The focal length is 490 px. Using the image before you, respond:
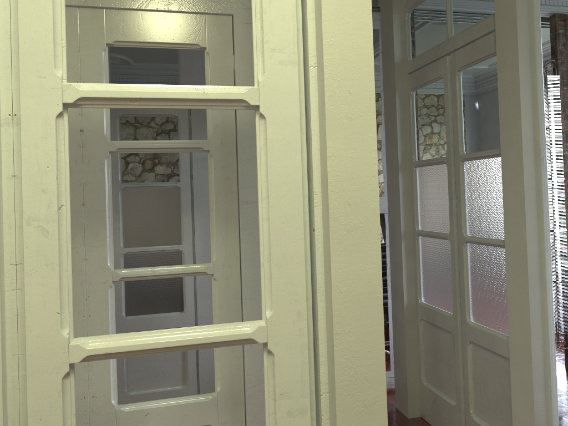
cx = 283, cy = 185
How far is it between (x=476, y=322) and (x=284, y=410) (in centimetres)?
194

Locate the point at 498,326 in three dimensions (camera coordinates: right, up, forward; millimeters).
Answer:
(1037, -681, 2375)

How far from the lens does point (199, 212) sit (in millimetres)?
3214

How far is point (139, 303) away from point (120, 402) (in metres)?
0.61

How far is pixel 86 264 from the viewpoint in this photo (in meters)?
1.63

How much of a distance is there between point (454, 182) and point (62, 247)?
2.28 meters

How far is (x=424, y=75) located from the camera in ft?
9.65

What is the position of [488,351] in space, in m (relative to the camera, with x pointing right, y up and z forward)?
(1.02, -0.83, 2.45)

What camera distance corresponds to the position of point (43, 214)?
0.82 m

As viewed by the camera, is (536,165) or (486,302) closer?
(536,165)

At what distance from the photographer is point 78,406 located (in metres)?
1.61

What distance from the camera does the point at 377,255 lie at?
3.00ft

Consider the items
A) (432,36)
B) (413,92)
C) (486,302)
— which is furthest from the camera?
(413,92)

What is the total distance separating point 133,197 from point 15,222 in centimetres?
236

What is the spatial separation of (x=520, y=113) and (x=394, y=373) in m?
1.98

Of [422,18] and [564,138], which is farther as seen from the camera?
[564,138]

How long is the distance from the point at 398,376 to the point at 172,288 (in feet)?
5.18

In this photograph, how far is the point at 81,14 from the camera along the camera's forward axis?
1646mm

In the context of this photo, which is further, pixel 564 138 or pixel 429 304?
pixel 564 138

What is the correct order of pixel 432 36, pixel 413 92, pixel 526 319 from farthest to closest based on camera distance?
1. pixel 413 92
2. pixel 432 36
3. pixel 526 319

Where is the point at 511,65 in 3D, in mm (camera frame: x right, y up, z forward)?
(971, 512, 2099)

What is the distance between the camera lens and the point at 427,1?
2.91 metres

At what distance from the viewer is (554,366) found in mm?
2049
